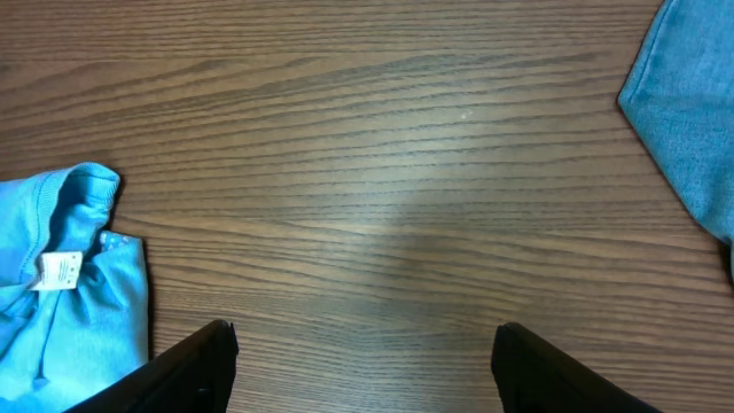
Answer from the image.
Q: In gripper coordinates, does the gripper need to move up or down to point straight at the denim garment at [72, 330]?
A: down
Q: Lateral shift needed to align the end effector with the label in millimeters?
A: left 216
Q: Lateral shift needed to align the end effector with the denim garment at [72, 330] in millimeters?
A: left 210
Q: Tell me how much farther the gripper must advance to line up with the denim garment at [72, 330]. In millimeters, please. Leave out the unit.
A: 130
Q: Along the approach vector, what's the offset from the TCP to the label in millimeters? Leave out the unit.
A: 147
